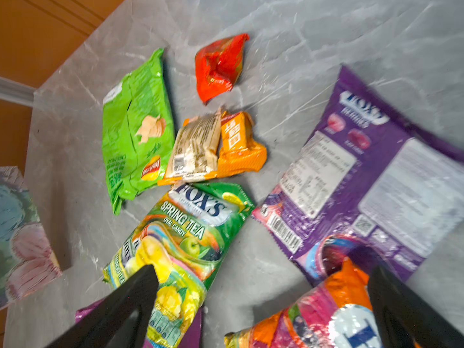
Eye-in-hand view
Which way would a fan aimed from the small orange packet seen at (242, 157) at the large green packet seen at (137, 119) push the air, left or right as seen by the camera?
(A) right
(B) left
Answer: B
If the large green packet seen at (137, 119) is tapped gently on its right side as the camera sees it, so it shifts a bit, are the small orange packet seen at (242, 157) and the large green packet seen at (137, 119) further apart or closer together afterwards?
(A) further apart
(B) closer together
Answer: A
